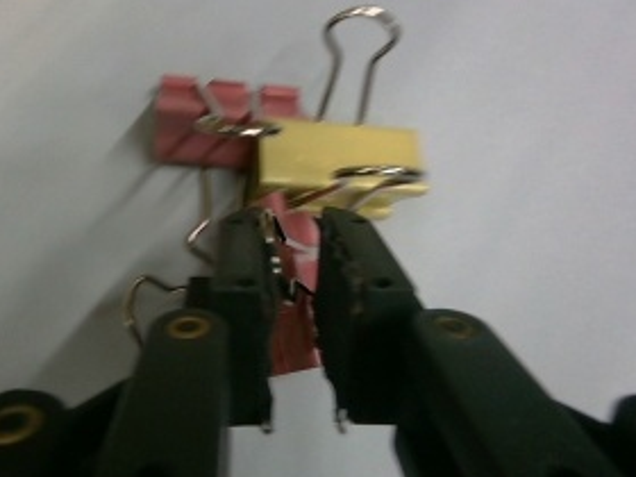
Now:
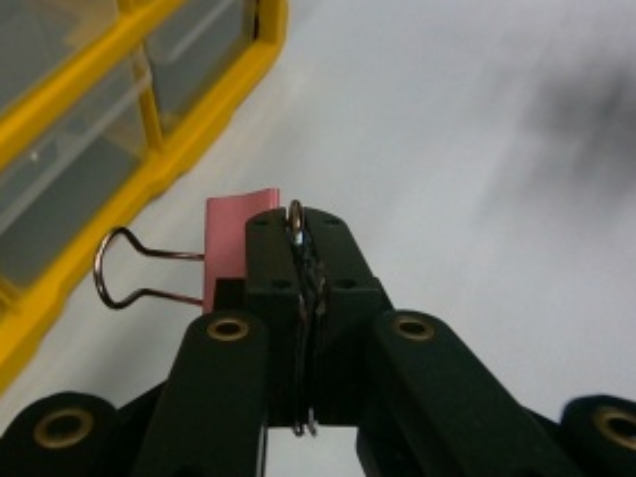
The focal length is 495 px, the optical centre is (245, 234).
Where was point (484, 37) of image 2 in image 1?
out of view
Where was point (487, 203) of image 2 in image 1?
out of view
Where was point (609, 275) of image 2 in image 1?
out of view
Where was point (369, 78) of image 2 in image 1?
out of view
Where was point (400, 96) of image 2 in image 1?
out of view
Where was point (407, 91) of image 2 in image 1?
out of view
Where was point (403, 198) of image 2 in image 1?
out of view
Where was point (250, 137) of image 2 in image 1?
out of view
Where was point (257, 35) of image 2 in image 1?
out of view
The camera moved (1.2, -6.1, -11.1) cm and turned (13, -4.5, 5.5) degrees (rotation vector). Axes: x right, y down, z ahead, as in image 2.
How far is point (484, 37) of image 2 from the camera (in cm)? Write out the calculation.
Match in image 1: out of view, so can't triangulate
Estimated depth ≈ 39.2 cm
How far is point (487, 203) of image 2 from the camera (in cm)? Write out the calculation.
Match in image 1: out of view, so can't triangulate
Estimated depth ≈ 31.5 cm
